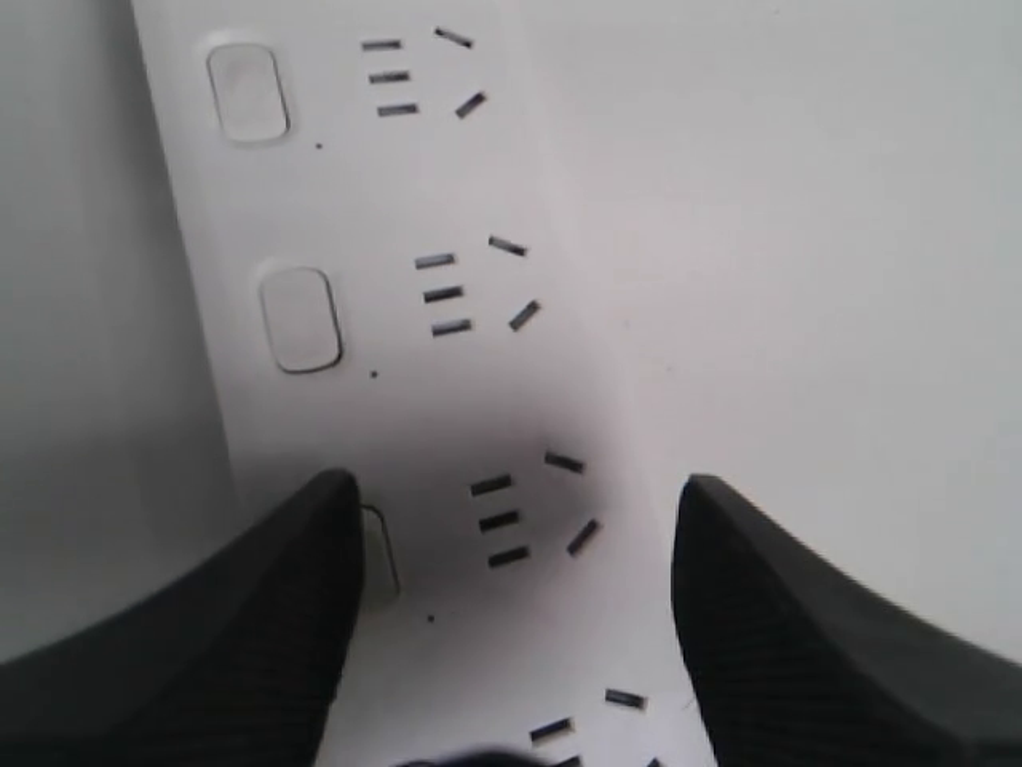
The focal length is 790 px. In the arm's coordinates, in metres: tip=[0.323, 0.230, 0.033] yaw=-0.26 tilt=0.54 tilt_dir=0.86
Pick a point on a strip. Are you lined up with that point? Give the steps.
Strip: pixel (580, 542)
Going straight down, the gripper lands at: (489, 553)
Offset right in the picture ≈ 0.017 m
Offset up in the picture ≈ 0.001 m
Picture right, in the arm's axes = (cos(yaw), sin(yaw)) = (cos(-0.26), sin(-0.26)) = (0.966, -0.257)
Picture up, in the arm's axes = (-sin(yaw), cos(yaw)) = (0.257, 0.966)
Move = offset right × picture right + offset up × picture up = 0.017 × (0.966, -0.257) + 0.001 × (0.257, 0.966) = (0.017, -0.003) m
New position = tip + move = (0.323, 0.230) + (0.017, -0.003) = (0.340, 0.227) m
Length of the move = √(0.017² + (-0.003)²) = 0.017 m
Lined up (within 0.02 m)? 0.017 < 0.02, so yes
